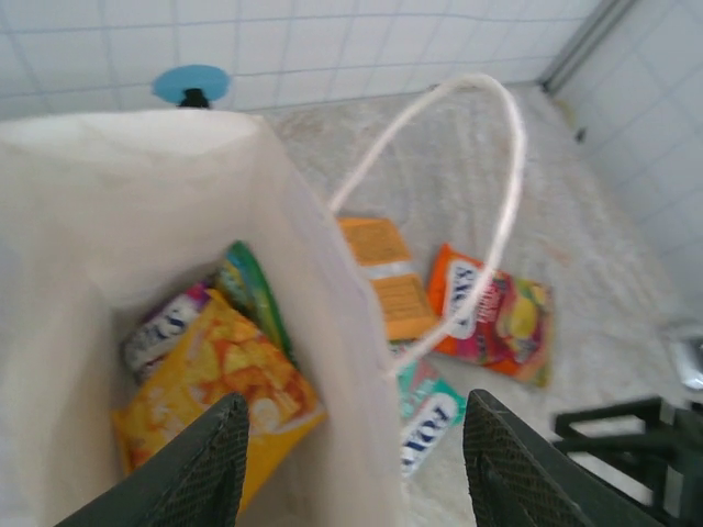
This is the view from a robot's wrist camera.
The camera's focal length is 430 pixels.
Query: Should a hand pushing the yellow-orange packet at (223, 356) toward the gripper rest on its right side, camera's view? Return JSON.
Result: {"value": "no"}
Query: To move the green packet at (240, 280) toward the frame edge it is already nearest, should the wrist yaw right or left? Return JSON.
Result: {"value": "right"}
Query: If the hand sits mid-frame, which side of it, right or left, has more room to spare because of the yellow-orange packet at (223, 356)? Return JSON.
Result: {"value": "right"}
